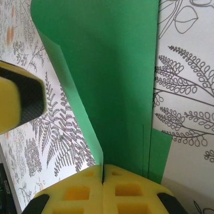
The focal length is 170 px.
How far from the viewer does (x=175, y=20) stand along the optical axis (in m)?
0.070

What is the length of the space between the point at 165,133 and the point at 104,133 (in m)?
0.036

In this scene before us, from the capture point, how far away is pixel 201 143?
0.208 ft

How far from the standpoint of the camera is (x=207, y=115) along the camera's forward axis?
62 mm

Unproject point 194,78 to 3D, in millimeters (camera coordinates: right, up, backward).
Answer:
(32, 10, -65)

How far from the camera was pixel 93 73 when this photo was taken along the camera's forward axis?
3.97 inches

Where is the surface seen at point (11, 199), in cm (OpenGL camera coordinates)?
(-19.0, -18.6, -33.8)

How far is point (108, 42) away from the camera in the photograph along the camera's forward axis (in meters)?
0.094

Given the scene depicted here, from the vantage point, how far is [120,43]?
0.089 meters

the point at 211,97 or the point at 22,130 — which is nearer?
the point at 211,97

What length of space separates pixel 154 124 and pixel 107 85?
0.109 ft

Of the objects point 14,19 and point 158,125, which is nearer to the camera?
point 158,125

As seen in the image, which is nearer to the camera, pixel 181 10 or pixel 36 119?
pixel 181 10

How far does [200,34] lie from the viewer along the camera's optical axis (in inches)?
2.48

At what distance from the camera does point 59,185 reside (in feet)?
0.224

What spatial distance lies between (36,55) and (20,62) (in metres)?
0.084

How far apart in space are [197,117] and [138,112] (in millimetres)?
26

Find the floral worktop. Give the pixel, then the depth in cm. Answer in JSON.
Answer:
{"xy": [197, 89], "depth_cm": 6.4}
